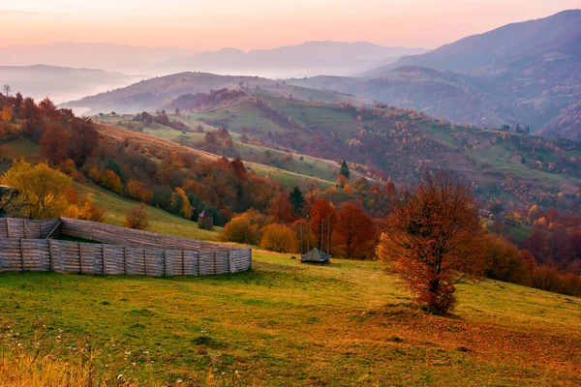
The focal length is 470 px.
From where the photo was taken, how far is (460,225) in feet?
85.7

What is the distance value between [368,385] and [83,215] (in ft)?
154

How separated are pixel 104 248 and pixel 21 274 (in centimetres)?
491

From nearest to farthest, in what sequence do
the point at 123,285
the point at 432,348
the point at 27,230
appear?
the point at 432,348 → the point at 123,285 → the point at 27,230

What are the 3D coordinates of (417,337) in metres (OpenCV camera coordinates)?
(5.73, 6.47, 21.00)

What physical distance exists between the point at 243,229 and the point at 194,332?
5366cm

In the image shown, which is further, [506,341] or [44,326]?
[506,341]

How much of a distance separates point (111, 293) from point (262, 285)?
12697 millimetres

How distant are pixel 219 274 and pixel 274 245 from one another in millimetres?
32117

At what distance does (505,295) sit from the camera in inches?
1762

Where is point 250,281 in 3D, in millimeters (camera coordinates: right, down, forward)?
(-3023, 6593, 35125)

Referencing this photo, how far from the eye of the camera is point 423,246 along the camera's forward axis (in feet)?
85.5

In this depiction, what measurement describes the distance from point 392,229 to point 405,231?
116cm

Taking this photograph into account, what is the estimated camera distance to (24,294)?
2027cm

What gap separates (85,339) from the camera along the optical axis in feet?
49.7

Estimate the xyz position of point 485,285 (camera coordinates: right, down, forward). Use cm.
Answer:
(2060, 976, 4928)

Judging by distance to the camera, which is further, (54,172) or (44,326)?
(54,172)

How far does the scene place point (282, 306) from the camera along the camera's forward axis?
2511 centimetres

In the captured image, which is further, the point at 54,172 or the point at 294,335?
the point at 54,172

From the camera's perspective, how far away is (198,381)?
1234 centimetres

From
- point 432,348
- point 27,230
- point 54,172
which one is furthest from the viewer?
point 54,172

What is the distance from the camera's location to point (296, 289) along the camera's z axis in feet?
110

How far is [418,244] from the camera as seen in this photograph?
86.1 ft
